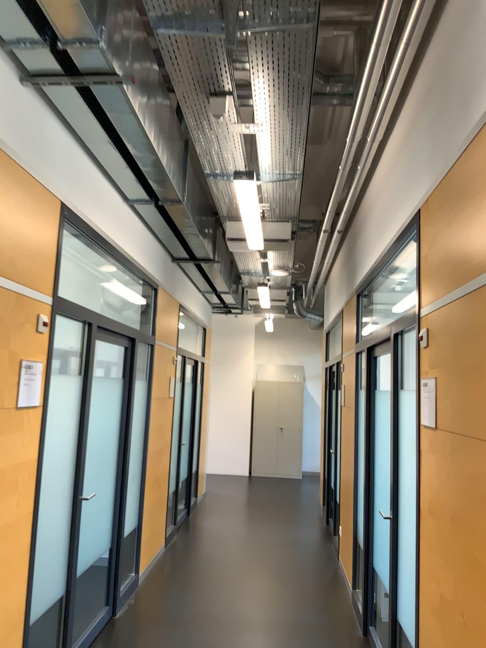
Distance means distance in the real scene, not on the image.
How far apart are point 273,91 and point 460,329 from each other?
1.57 metres

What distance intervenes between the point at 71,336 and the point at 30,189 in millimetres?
909

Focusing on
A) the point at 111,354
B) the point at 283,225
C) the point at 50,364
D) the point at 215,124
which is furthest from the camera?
the point at 283,225

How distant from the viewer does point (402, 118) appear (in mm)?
3012

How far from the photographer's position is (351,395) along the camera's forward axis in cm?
450

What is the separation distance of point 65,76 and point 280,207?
2.36 metres

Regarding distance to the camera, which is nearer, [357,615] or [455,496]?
[455,496]

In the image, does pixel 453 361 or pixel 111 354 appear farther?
pixel 111 354

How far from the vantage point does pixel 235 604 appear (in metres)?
4.24

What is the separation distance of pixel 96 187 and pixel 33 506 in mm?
1832

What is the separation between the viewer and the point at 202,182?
4219mm

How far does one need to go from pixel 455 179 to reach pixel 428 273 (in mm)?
395

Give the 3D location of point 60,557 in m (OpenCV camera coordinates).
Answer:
(-0.98, 1.30, 2.94)

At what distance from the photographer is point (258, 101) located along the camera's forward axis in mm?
2883

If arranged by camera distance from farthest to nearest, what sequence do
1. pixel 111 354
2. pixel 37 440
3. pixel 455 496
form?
pixel 111 354 > pixel 37 440 > pixel 455 496

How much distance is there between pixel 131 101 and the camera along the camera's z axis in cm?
251

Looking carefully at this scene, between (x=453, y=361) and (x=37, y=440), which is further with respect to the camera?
(x=37, y=440)

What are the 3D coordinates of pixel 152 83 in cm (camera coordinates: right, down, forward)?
(-43, -112, 261)

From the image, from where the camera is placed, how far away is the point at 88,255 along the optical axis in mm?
3273

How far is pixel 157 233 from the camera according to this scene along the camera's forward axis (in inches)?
182

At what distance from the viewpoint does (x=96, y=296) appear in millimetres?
3412

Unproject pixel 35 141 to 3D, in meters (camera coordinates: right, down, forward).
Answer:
(-0.93, -0.79, 2.44)

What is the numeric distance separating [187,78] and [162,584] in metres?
3.93
